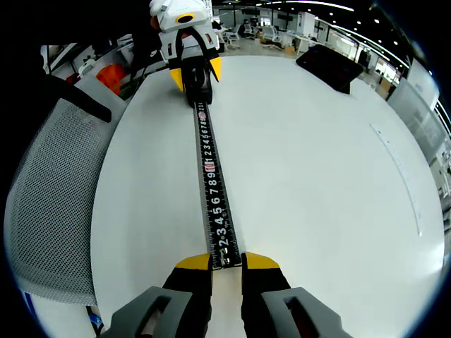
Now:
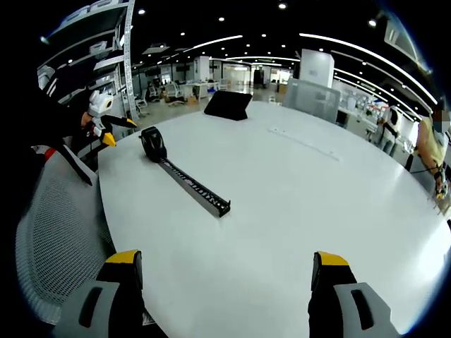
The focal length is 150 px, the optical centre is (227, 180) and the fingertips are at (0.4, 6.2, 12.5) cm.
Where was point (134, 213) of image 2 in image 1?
[126, 181]
